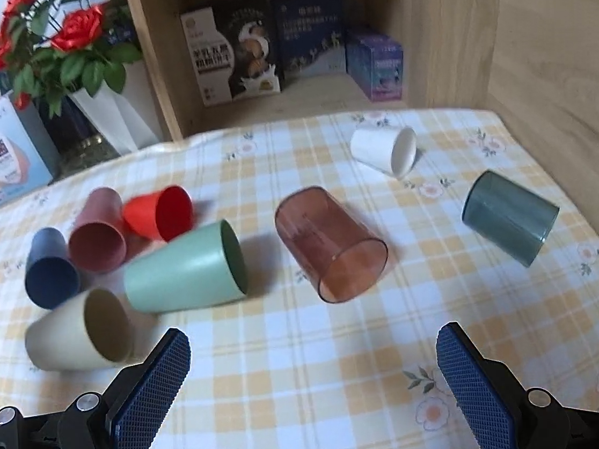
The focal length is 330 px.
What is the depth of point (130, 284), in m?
0.27
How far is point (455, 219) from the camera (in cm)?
35.1
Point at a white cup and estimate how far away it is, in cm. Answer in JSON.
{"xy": [388, 150], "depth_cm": 36.7}
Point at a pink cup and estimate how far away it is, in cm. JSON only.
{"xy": [96, 244], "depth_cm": 34.4}
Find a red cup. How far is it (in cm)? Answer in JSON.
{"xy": [161, 215], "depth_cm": 32.9}
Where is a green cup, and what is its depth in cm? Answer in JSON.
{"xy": [201, 269], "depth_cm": 25.8}
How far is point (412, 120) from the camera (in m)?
0.49
